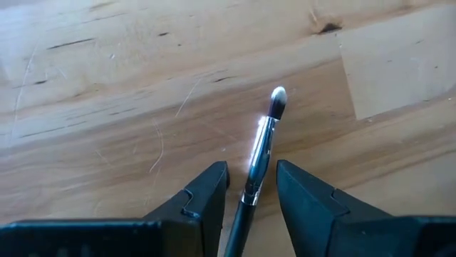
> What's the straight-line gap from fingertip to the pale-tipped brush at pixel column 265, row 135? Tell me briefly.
Measured from the fingertips, the pale-tipped brush at pixel column 265, row 135 is 18mm away.
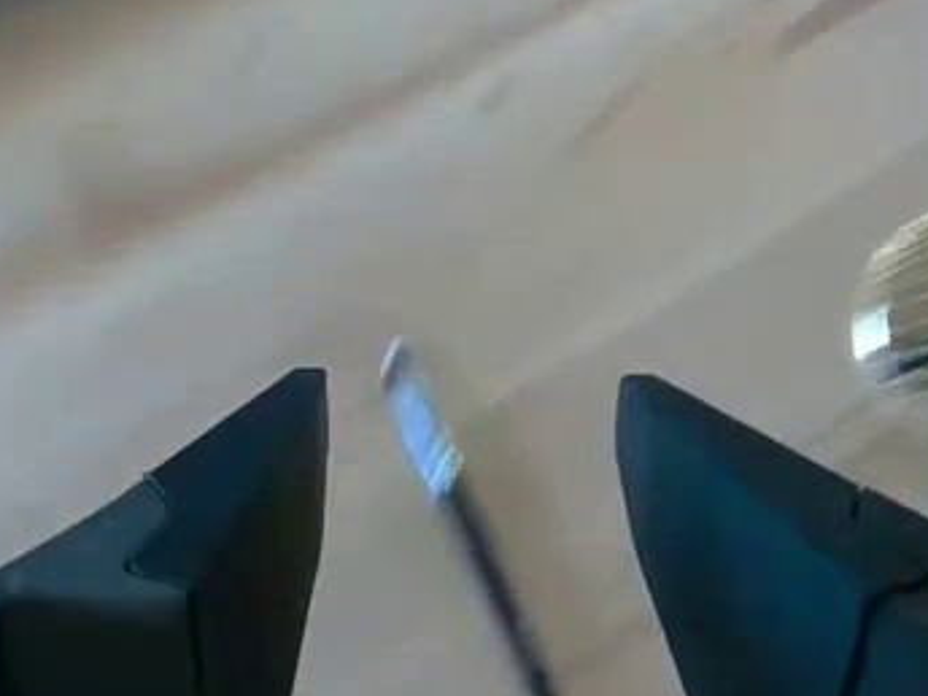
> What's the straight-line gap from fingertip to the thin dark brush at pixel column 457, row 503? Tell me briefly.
Measured from the fingertips, the thin dark brush at pixel column 457, row 503 is 136mm away.
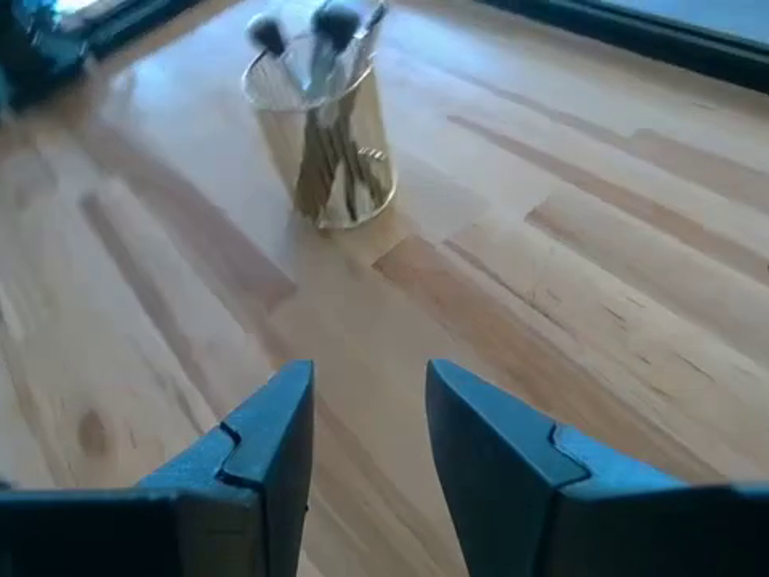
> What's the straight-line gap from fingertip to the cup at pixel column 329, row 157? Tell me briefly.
Measured from the fingertips, the cup at pixel column 329, row 157 is 231mm away.
